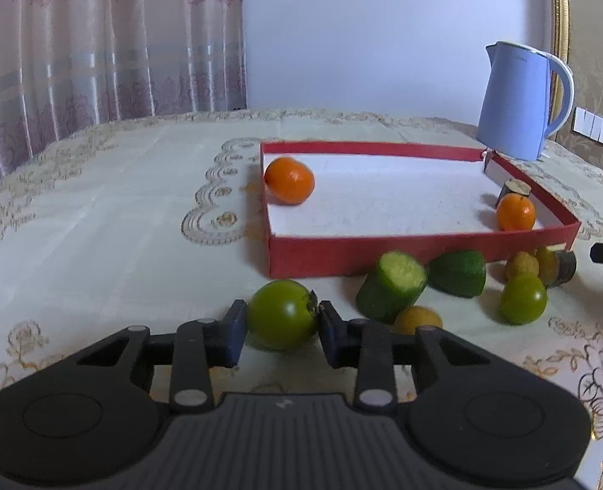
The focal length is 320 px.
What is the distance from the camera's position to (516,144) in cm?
49.2

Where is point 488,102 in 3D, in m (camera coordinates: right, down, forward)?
(0.383, -0.282, 0.511)

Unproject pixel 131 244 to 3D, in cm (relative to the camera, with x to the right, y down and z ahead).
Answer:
(-13.5, 0.1, 22.7)

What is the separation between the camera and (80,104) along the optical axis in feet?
2.062

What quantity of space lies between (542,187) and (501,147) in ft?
0.917

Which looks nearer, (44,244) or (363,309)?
(363,309)

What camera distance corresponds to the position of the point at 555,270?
0.188 metres

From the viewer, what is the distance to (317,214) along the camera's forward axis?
0.273 m

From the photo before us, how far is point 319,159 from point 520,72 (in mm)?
466

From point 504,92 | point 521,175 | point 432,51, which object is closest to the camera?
point 521,175

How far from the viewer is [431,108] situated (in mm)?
1060

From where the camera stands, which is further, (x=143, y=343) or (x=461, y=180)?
(x=461, y=180)

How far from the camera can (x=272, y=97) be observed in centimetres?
123.4

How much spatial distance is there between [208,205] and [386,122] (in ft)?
1.478

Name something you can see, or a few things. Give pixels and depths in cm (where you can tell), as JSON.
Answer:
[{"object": "smaller green tomato", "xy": [523, 299], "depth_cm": 16.3}, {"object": "orange", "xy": [289, 180], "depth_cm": 25.8}, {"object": "tablecloth", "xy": [102, 216], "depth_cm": 25.9}, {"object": "red tray", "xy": [378, 254]}]

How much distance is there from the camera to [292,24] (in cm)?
103.1

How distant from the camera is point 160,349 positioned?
0.286 ft

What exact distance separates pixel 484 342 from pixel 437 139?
1.515ft
